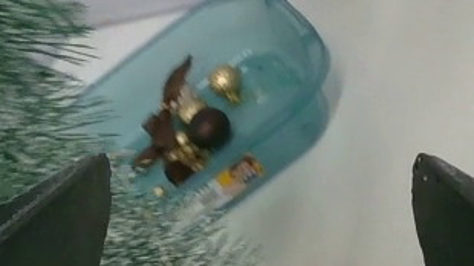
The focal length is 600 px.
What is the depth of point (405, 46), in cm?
62.5
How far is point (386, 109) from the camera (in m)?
0.585
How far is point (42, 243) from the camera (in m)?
0.104
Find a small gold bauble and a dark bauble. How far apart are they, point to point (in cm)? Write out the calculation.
Small gold bauble: at (224, 78), depth: about 69.1 cm
Dark bauble: at (211, 129), depth: about 63.7 cm
Difference in the image plane: about 5.6 cm
Depth difference = 69.1 - 63.7 = 5.4 cm
Distance = sqrt(difference in the image plane^2 + depth difference^2) = sqrt(5.6^2 + 5.4^2) = 7.8 cm
